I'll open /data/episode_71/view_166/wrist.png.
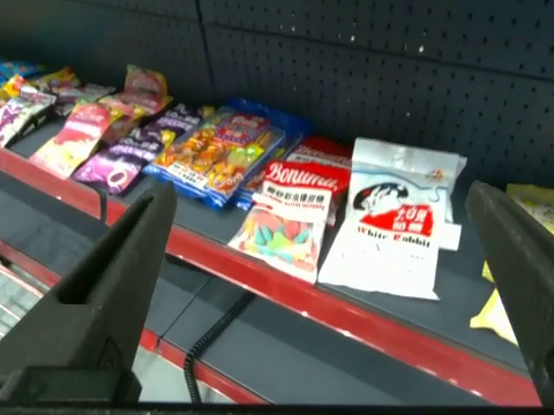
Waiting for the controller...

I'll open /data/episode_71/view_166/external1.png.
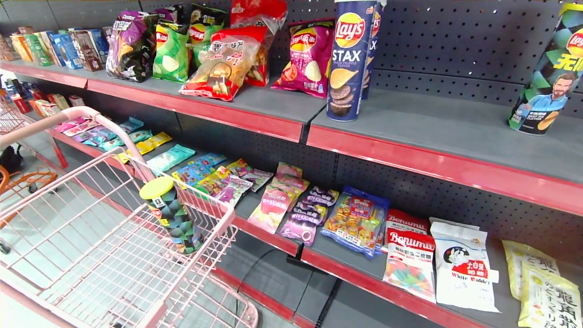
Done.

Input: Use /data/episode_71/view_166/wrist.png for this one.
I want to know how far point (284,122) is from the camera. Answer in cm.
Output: About 66.0cm
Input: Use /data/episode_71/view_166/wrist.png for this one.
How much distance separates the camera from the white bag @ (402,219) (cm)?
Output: About 47.6cm
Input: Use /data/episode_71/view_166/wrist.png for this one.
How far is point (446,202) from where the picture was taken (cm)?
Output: About 49.2cm
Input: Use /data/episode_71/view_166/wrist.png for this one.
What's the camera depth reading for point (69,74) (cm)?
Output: About 92.6cm
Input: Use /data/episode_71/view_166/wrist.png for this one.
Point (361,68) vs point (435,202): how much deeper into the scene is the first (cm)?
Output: About 8.8cm
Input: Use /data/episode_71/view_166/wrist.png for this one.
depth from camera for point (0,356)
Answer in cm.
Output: About 6.9cm
